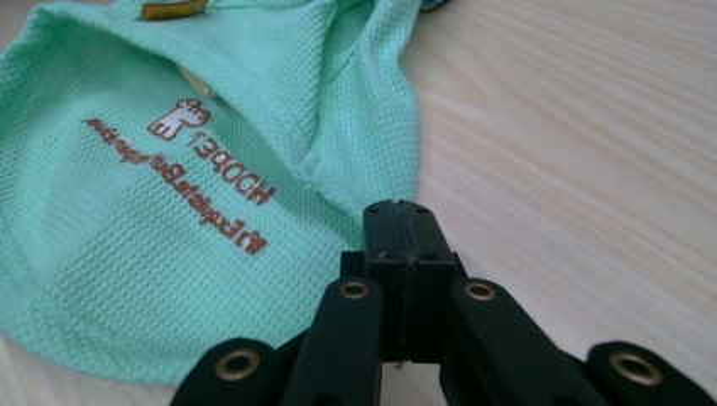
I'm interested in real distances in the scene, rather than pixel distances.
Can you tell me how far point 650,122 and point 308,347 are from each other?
16.8 centimetres

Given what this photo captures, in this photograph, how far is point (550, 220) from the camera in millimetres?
130

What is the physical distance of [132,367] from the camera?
0.284ft

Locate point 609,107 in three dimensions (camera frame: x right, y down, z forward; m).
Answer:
(0.107, -0.040, 0.154)

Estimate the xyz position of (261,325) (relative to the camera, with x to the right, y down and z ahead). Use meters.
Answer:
(-0.024, 0.030, 0.090)

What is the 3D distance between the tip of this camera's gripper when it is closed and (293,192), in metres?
0.031

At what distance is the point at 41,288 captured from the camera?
0.300ft

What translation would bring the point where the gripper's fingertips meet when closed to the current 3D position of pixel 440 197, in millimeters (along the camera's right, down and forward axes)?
(22, -9, 24)

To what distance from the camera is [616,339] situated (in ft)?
0.363

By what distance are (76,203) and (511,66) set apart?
0.581ft

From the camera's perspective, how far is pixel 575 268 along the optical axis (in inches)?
4.77

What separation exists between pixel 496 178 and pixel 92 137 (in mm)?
147

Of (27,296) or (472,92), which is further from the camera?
(472,92)

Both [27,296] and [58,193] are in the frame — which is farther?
[58,193]

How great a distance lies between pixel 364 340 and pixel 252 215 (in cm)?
6.3

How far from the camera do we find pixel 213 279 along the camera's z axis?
0.312 feet

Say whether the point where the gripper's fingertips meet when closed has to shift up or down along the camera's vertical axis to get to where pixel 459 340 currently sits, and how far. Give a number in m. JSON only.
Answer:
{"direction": "down", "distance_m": 0.018}

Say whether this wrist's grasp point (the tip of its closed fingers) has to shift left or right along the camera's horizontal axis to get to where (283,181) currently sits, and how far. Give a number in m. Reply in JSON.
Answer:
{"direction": "left", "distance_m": 0.033}

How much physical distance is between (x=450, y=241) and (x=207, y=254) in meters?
0.078

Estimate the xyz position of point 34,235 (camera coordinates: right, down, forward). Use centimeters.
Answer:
(-9.3, 1.0, 10.4)

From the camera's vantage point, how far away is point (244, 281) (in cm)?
9.5

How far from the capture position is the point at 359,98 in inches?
5.59

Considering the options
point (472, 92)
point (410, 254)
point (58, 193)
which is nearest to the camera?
point (410, 254)

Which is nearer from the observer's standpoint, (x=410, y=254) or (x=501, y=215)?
(x=410, y=254)

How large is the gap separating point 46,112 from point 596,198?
0.211 metres

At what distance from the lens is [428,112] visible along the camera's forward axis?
157mm

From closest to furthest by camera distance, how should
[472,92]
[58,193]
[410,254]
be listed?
[410,254] < [58,193] < [472,92]
